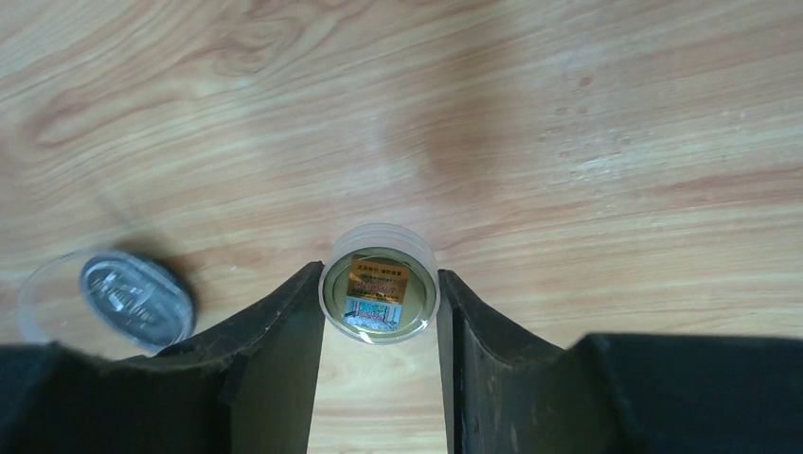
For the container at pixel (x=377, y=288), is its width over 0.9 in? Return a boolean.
true

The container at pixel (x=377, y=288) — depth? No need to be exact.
13 cm

